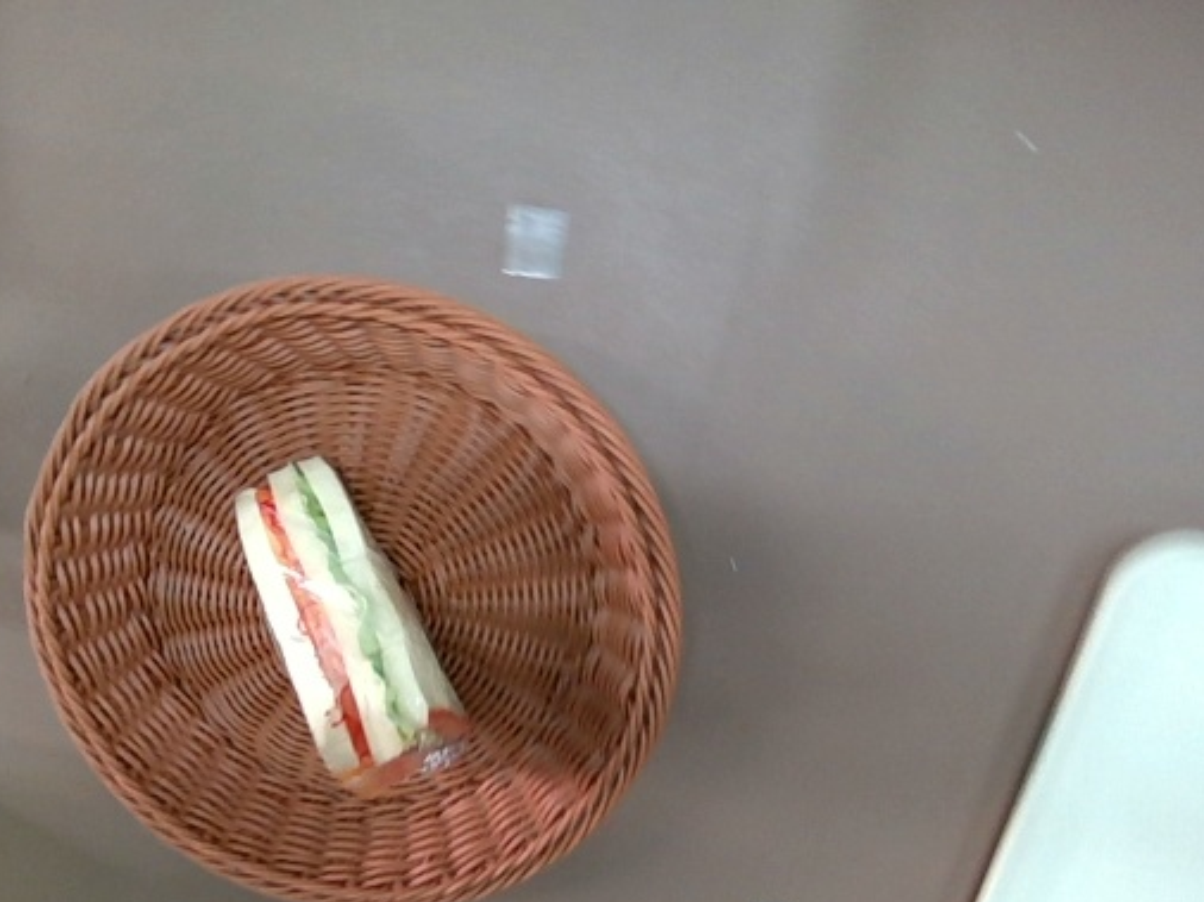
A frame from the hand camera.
In this photo, the way the tray at pixel (x=1152, y=812) must go, left or right, to reach the basket at pixel (x=108, y=477) is left.
Along the image's vertical axis, the sandwich is displaced from the basket at pixel (x=108, y=477) in this direction: down.
To place the sandwich at the tray at pixel (x=1152, y=812), the robot would have to move it horizontally to the right in the image.
the on-screen vertical direction for getting the tray at pixel (x=1152, y=812) to the basket at pixel (x=108, y=477) is up
